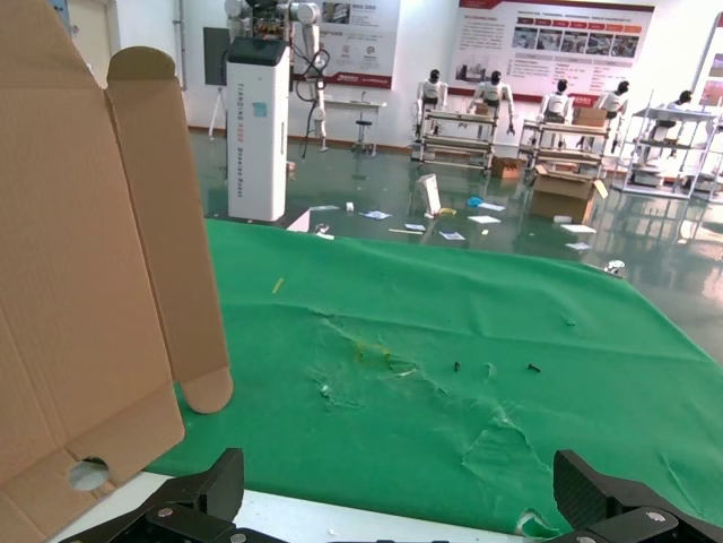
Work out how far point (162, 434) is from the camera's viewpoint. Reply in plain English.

From the lens, point (162, 434) is about 34.1 centimeters away.

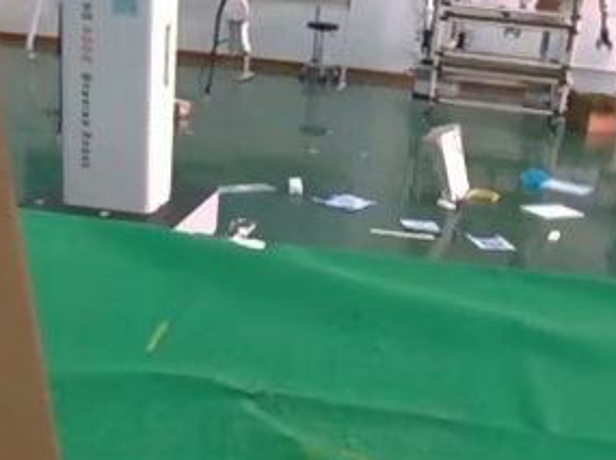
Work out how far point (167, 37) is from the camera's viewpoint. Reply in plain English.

From the lens, point (167, 37) is about 255.2 centimeters away.

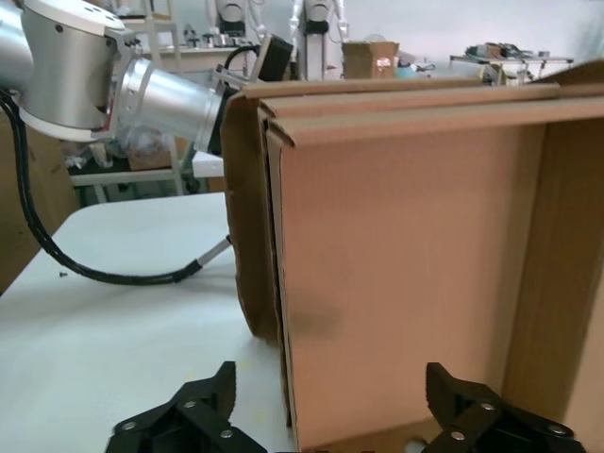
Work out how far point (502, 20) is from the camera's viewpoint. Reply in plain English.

From the lens, point (502, 20) is about 408.7 centimeters away.

